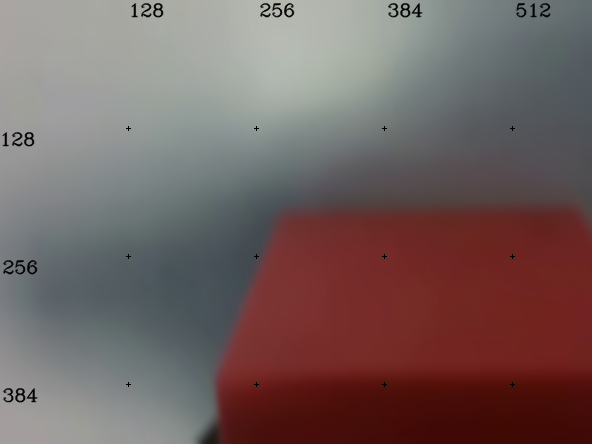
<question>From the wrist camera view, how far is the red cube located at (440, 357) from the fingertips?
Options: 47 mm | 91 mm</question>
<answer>47 mm</answer>
